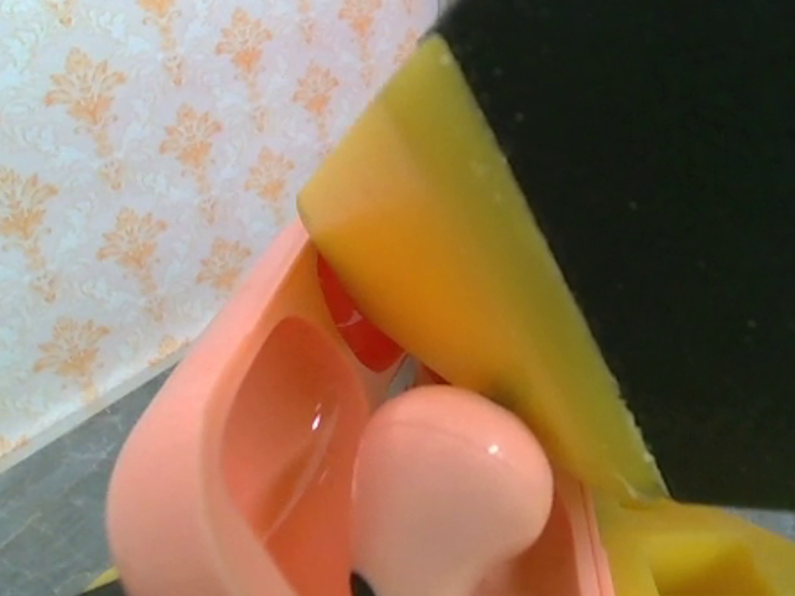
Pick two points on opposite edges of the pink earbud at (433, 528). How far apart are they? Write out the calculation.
Physical size: about 1.5 cm
Edges: (354, 528), (542, 528)
Apparent size = 542 - 354 = 188 px
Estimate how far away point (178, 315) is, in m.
0.616
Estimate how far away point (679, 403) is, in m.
0.045
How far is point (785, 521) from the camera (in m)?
0.428
